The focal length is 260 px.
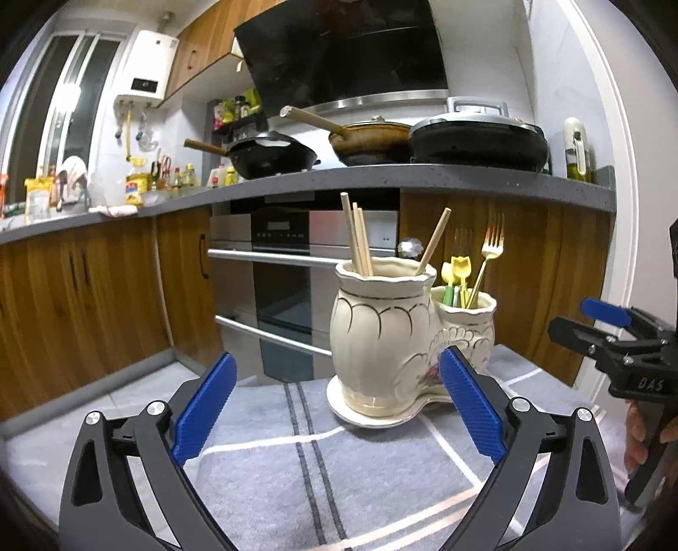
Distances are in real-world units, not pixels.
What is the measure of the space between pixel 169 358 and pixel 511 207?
1.447 metres

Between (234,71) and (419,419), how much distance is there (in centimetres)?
153.3

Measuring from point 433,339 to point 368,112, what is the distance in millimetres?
1090

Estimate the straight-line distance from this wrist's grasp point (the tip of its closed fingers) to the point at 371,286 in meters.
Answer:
0.066

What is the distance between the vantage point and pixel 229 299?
76.5 cm

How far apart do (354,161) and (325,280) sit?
1.270ft

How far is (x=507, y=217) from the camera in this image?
383mm

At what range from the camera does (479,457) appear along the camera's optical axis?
17.0cm

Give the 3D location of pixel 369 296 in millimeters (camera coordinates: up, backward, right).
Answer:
(-12, -190, 21)

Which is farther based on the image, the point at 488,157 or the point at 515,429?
the point at 488,157

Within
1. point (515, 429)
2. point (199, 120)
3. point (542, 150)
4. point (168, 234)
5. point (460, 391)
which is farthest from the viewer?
point (199, 120)

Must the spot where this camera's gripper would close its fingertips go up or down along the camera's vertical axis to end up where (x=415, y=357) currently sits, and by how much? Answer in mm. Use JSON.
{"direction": "down", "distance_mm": 25}

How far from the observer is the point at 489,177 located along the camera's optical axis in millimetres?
361

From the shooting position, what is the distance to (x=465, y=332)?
214mm

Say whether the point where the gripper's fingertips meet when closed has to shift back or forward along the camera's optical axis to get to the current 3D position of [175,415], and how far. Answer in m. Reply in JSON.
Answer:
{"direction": "back", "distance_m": 0.069}

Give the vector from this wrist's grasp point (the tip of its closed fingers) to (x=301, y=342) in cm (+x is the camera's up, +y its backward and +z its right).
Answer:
(-12.6, -53.1, -10.0)

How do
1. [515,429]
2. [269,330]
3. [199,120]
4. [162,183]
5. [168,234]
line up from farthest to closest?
[199,120], [162,183], [168,234], [269,330], [515,429]

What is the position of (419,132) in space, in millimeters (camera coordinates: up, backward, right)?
(265, -402, 143)

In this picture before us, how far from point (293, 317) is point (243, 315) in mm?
195

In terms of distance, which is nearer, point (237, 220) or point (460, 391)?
point (460, 391)

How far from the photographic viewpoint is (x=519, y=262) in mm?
389

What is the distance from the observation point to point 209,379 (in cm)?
8.2

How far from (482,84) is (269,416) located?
1223mm

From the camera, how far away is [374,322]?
0.187 metres

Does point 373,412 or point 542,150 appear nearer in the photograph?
point 373,412

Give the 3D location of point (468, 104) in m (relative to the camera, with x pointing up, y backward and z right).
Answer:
(0.367, -0.409, 0.268)

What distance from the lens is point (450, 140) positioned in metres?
0.360
